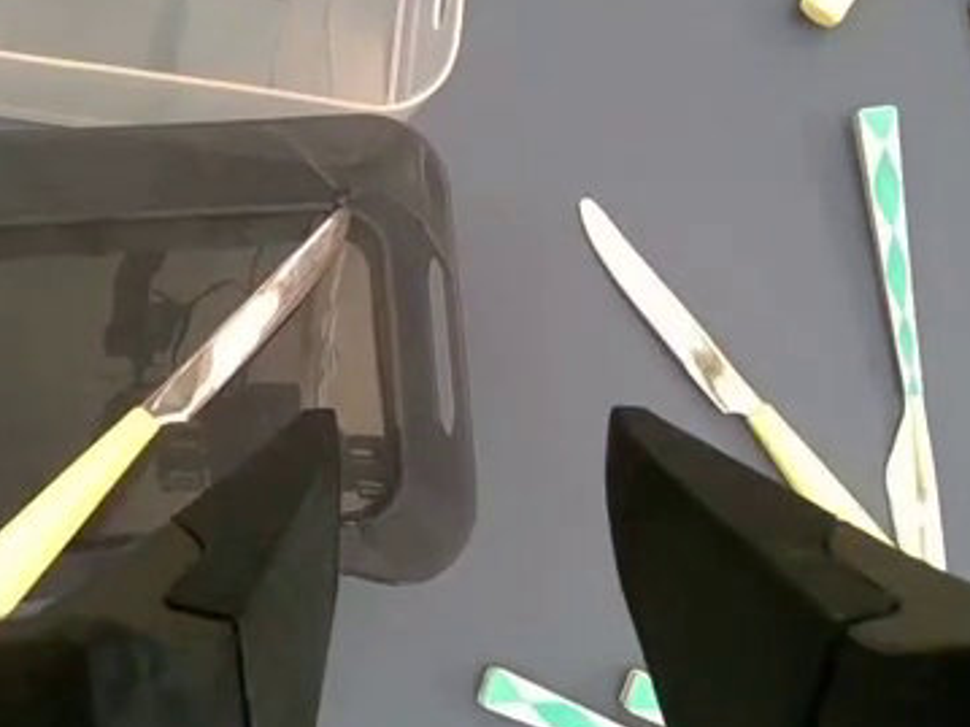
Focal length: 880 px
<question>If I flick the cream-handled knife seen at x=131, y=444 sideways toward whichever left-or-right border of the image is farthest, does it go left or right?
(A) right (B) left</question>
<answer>(A)</answer>
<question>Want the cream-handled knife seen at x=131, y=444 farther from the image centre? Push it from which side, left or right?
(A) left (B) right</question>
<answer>(B)</answer>
